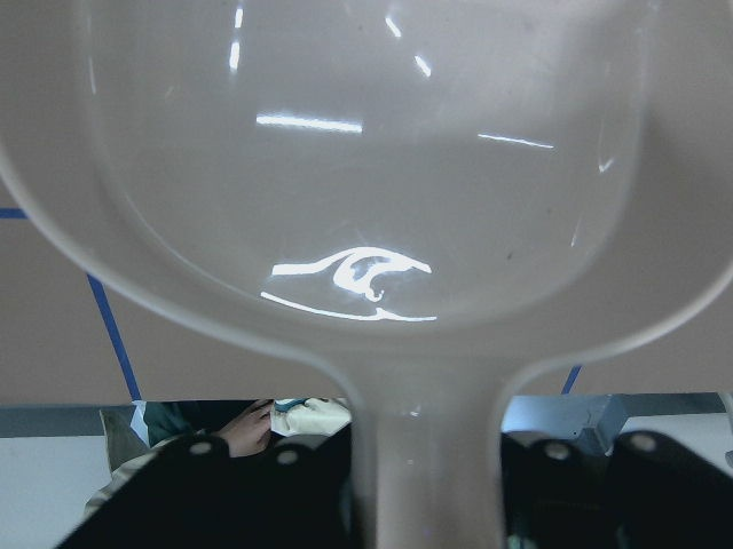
Work out how far the surface at (182,84) is from the surface at (206,261).
Answer:
around 0.064 metres
Distance from the surface at (325,57) to the surface at (204,464)?
Answer:
around 0.152 metres
Straight-line distance, the surface at (397,424) to the surface at (206,157)?
Answer:
around 0.134 metres
hey which is further back, the surface at (325,57) or the surface at (204,464)
Answer:
the surface at (325,57)
Camera distance of the surface at (261,143)?
Answer:
around 0.204 metres
Range to the surface at (206,157)?
Answer:
around 0.199 metres
Tell me the distance between the camera and the surface at (182,84).
Answer:
around 0.192 metres
